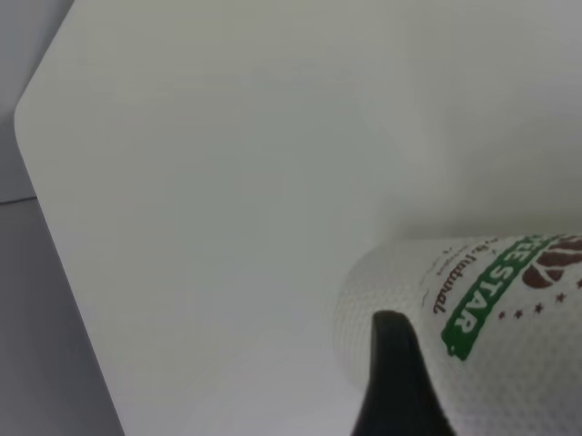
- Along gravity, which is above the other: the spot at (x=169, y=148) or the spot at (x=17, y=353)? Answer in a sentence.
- It's the spot at (x=17, y=353).
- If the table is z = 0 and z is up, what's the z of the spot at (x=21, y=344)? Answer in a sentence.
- Its height is 2.7 cm.
